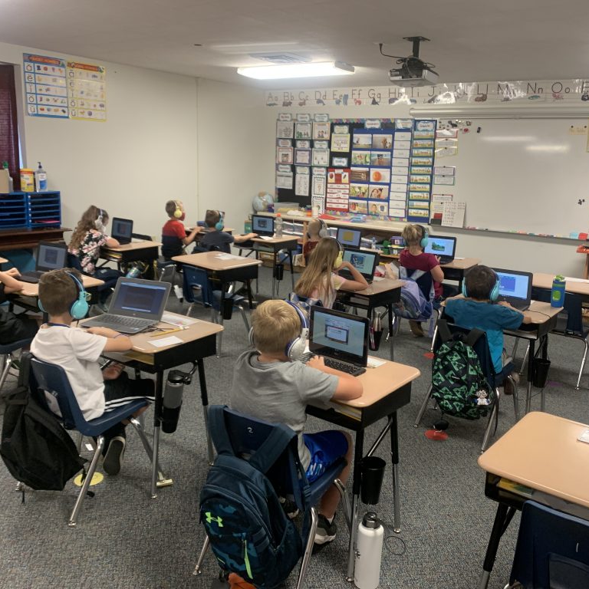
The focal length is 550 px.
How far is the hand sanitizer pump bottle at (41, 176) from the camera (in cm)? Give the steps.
Edge pixels: (39, 161), (42, 191)
Real span: about 34.9 cm
Span in pixels = sqrt((42 - 39)^2 + (191 - 161)^2) = 30 px
Depth = focal length * real span / span in pixels = 550 * 34.9 / 30 = 639.8 cm
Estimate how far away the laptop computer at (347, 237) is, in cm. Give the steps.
Edge pixels: (336, 237), (361, 237)
Real span: about 30.4 cm
Span in pixels = 361 - 336 = 25 px
Depth = focal length * real span / span in pixels = 550 * 30.4 / 25 = 668.8 cm
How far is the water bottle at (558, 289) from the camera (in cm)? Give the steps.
Edge pixels: (559, 275), (557, 308)
Real span: about 27.3 cm
Span in pixels = sqrt((559 - 557)^2 + (308 - 275)^2) = 33 px
Depth = focal length * real span / span in pixels = 550 * 27.3 / 33 = 455.0 cm
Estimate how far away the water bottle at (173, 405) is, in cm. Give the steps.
Edge pixels: (177, 369), (167, 433)
Real span: about 31.5 cm
Span in pixels = sqrt((177 - 167)^2 + (433 - 369)^2) = 65 px
Depth = focal length * real span / span in pixels = 550 * 31.5 / 65 = 266.5 cm
